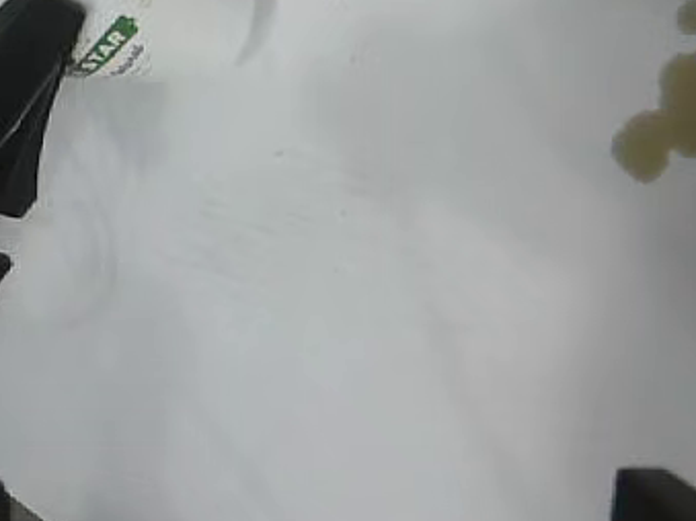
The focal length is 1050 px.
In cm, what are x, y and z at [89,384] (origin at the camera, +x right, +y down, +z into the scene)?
(-13.0, 6.2, 52.0)

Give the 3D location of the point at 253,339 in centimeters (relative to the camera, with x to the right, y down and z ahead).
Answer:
(-4.0, 3.3, 43.8)

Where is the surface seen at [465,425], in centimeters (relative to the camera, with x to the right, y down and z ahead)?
(4.1, 5.8, 37.1)

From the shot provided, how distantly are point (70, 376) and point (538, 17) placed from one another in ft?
1.012

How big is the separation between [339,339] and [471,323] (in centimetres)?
6.1

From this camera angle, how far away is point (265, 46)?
42.5 centimetres

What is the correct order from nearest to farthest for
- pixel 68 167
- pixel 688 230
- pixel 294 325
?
pixel 688 230 < pixel 294 325 < pixel 68 167

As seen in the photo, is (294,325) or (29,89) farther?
(294,325)

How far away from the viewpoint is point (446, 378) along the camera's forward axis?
37.5 cm

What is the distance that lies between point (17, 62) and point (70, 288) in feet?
0.674

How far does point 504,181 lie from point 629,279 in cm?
5.4

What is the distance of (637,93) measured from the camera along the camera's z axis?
32.3cm

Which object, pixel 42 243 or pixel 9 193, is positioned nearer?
pixel 9 193

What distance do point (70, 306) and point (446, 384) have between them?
233 millimetres

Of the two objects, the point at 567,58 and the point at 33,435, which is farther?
the point at 33,435

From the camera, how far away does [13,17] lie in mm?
328

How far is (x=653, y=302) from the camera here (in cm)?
32.4

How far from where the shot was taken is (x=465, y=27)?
0.362m

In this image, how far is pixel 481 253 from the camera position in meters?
0.363

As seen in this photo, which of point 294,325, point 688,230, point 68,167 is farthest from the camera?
point 68,167

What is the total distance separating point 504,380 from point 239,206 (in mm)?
142

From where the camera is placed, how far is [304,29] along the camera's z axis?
0.410 metres

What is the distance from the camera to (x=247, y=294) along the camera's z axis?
44.0cm
